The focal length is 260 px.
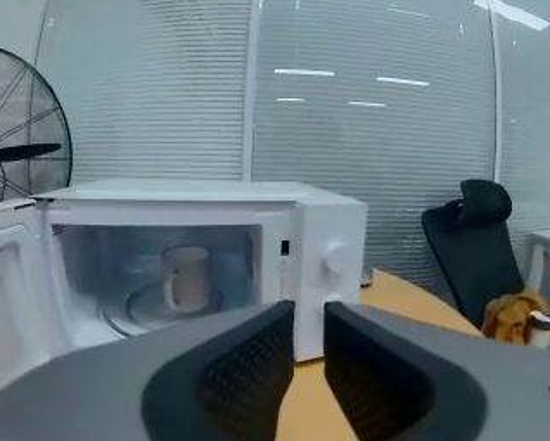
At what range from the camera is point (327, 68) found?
2.815 feet

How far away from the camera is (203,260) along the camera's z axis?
42.7cm

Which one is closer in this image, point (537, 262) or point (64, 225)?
point (64, 225)

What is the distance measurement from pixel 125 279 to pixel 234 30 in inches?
36.13

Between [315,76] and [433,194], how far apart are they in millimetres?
671

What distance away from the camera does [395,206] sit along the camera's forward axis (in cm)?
96.6

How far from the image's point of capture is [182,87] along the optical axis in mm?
899

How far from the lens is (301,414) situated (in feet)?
0.987

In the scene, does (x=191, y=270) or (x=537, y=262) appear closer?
(x=191, y=270)

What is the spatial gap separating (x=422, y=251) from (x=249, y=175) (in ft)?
2.550

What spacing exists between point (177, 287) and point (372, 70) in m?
0.968

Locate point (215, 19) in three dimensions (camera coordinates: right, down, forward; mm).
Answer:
(-254, -769, 833)

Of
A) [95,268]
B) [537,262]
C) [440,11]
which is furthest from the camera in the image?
[537,262]

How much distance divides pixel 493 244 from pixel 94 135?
5.444 ft

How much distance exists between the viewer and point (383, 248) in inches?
39.58

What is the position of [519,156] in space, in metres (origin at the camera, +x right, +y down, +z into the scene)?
(1.138, -0.262, 0.890)

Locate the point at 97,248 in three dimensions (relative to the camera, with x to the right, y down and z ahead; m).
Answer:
(-0.353, 0.063, 0.484)

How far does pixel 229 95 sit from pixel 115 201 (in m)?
0.748

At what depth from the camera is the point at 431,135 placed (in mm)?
896

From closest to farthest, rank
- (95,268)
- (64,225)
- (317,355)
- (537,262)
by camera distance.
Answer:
(64,225) → (317,355) → (95,268) → (537,262)

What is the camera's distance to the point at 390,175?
93.9 cm

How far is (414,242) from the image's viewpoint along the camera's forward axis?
996mm

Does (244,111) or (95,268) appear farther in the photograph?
(244,111)
